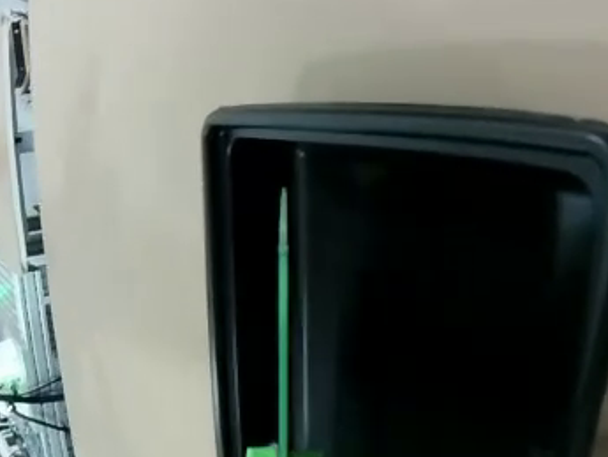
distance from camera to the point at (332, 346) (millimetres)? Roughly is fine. roughly 203 millimeters
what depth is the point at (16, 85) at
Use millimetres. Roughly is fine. roughly 1262 millimeters
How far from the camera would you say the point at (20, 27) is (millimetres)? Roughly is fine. roughly 1281 millimeters
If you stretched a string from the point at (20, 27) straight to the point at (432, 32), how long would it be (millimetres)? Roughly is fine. roughly 1369 millimeters
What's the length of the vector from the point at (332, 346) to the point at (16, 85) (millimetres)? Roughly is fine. roughly 1286 millimeters
